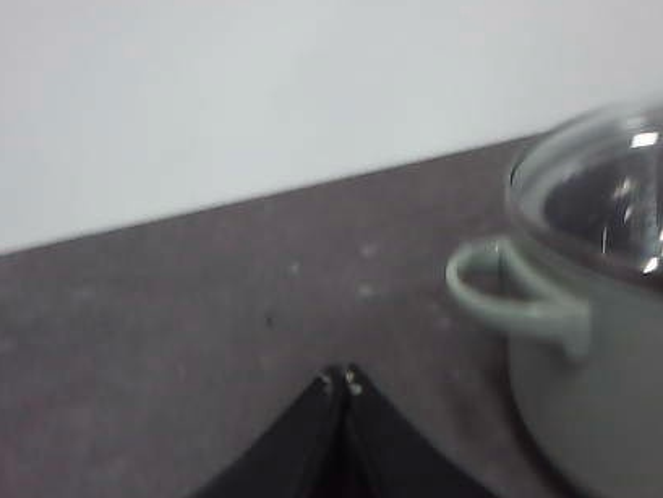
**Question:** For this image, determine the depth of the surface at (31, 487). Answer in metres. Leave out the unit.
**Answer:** 0.427

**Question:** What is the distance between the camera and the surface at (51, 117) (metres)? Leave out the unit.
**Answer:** 0.737

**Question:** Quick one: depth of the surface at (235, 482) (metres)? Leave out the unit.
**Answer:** 0.090

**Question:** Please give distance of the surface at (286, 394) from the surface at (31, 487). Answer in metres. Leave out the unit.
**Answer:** 0.155

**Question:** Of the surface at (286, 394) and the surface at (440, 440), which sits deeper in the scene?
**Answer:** surface at (286, 394)

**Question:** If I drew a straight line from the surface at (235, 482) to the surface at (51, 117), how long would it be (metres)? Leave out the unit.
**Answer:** 0.718

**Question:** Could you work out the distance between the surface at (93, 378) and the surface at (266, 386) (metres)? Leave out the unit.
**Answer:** 0.135

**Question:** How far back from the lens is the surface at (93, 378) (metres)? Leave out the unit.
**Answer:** 0.524

